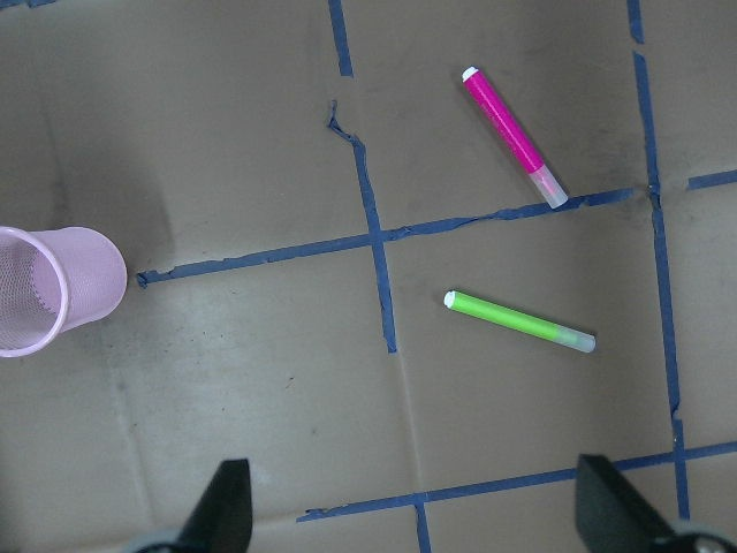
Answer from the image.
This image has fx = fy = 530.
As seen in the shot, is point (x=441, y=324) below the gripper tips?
no

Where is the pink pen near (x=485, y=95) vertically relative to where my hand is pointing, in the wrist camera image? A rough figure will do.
up: 18 centimetres

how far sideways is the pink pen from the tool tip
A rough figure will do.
right: 8 centimetres

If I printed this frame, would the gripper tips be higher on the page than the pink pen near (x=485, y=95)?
no

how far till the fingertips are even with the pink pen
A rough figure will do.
29 centimetres

